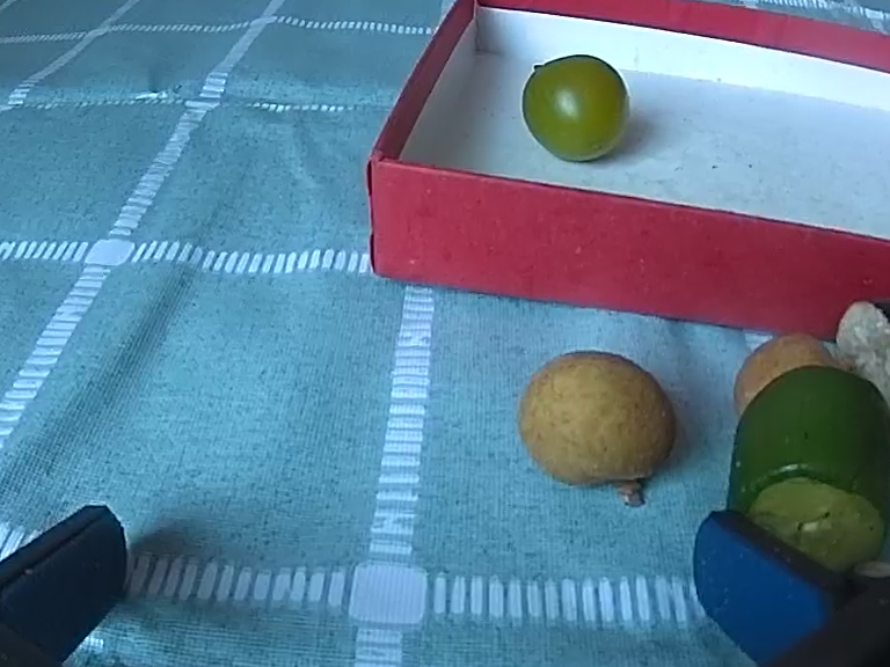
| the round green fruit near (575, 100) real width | 3 centimetres |
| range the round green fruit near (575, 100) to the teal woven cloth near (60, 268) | 16 centimetres |
